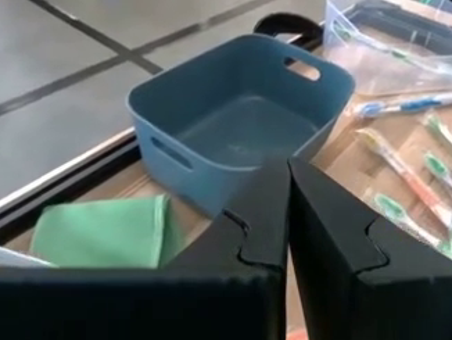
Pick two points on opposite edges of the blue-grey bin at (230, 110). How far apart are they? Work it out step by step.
Real size ~ 21.7 cm
Edge pixels: (146, 169), (324, 61)
Apparent size = sqrt((324 - 146)**2 + (169 - 61)**2) = 208 px
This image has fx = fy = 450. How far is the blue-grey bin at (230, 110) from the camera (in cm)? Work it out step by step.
Distance from the camera = focal length * real size / apparent size = 450 * 21.7 / 208 = 46.9 cm
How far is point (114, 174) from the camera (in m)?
0.421
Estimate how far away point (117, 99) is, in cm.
195.5
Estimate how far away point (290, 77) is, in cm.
50.5
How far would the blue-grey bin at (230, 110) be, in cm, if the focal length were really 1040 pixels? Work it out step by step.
Distance from the camera = focal length * real size / apparent size = 1040 * 21.7 / 208 = 108.5 cm
